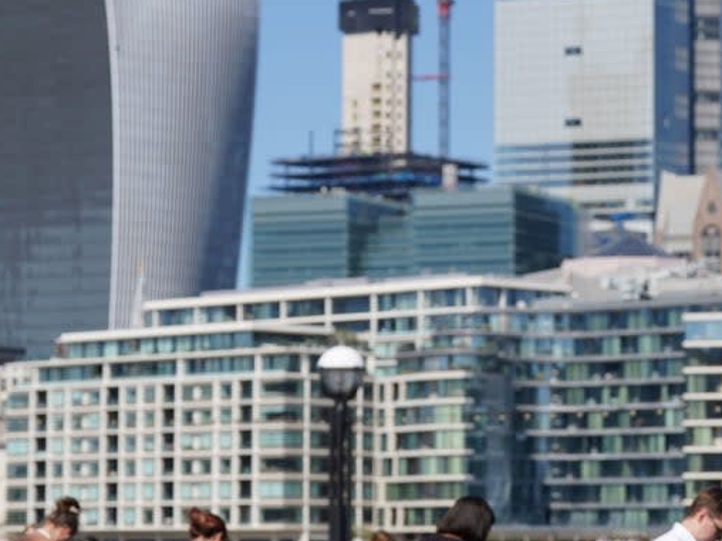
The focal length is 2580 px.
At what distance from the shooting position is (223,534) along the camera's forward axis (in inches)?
924

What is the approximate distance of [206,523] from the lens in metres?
23.1

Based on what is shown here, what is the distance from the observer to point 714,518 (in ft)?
60.9

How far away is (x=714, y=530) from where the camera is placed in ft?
61.5

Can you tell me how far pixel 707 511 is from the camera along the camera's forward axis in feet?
60.9

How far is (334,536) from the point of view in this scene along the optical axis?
37045mm
